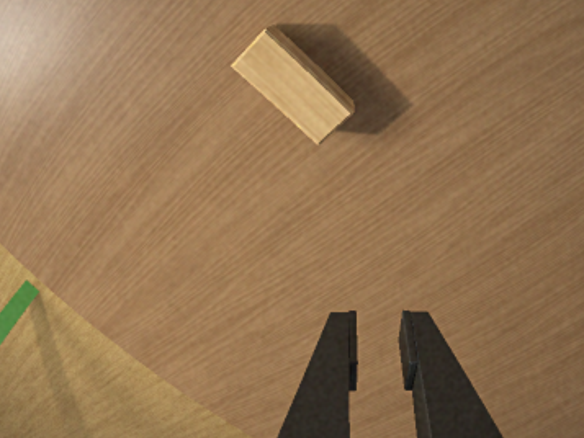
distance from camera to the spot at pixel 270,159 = 25.0 cm
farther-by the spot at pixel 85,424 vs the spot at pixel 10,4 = 163.9 cm
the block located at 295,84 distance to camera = 19.9 cm
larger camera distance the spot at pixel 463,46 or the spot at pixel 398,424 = the spot at pixel 398,424
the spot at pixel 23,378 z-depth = 172.2 cm
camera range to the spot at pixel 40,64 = 23.0 cm
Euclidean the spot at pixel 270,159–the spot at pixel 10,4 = 20.0 cm
